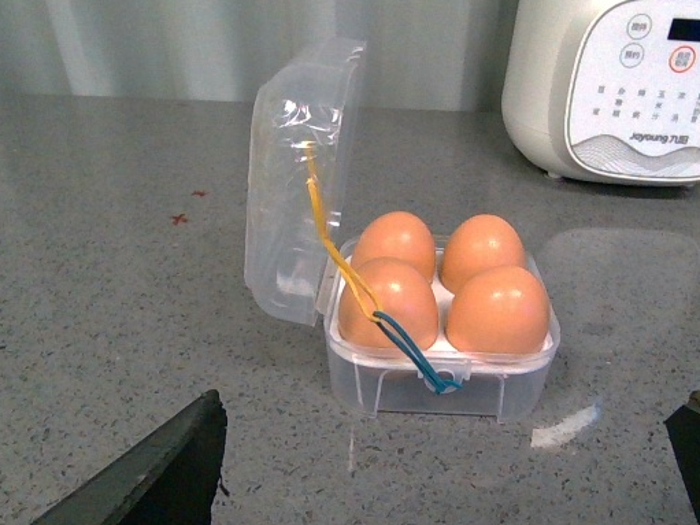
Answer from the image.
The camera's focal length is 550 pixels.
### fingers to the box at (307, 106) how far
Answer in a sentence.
It measures 0.106 m.

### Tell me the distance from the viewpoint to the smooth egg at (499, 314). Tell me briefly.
About 0.213 m from the camera.

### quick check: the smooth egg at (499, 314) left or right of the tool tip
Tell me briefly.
right

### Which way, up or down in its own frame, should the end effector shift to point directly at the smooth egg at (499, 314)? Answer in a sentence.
The gripper should go down.

